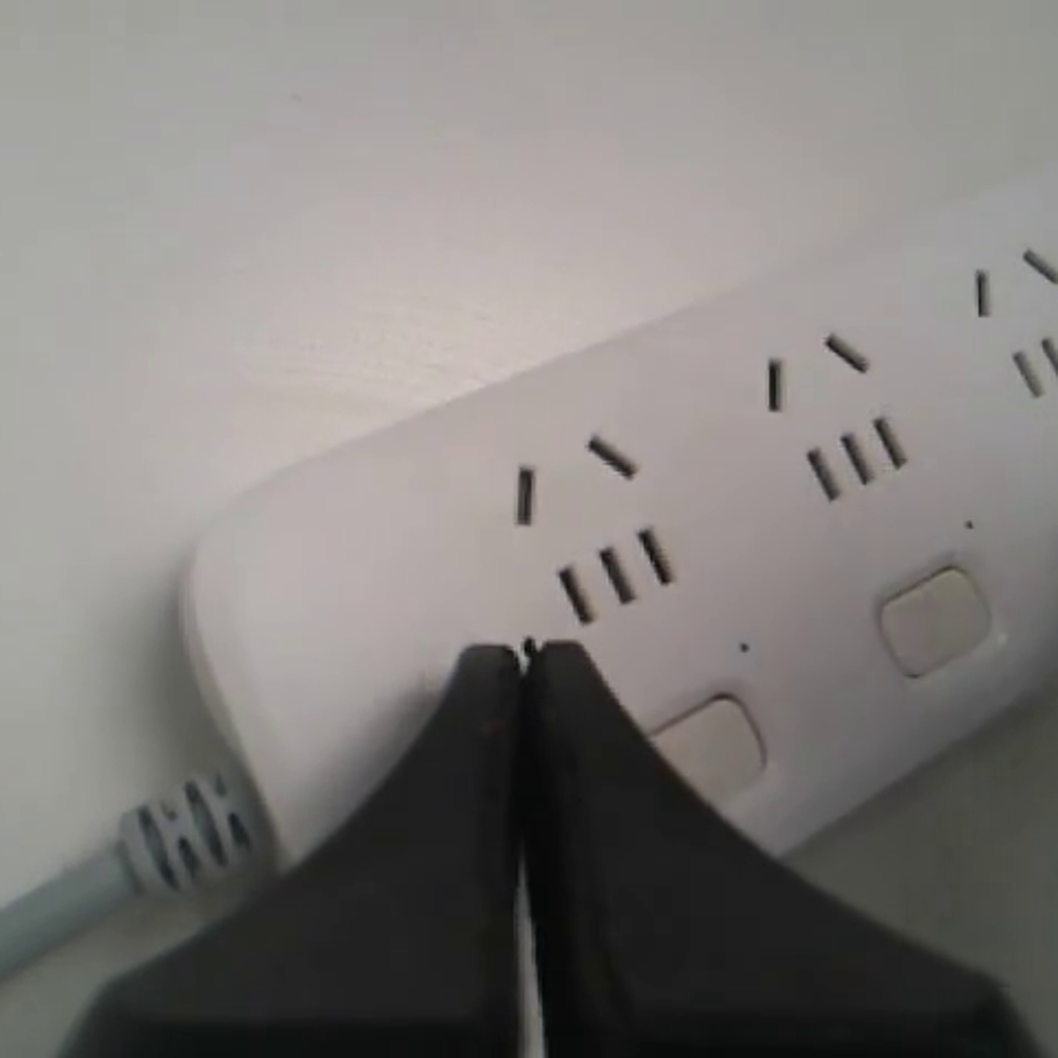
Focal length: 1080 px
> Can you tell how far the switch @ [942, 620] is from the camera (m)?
~0.160 meters
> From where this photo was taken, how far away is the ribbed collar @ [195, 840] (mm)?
~131 millimeters
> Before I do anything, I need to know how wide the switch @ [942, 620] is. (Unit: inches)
~0.5 inches
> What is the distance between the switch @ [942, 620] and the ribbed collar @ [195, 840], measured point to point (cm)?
~10.8 centimeters
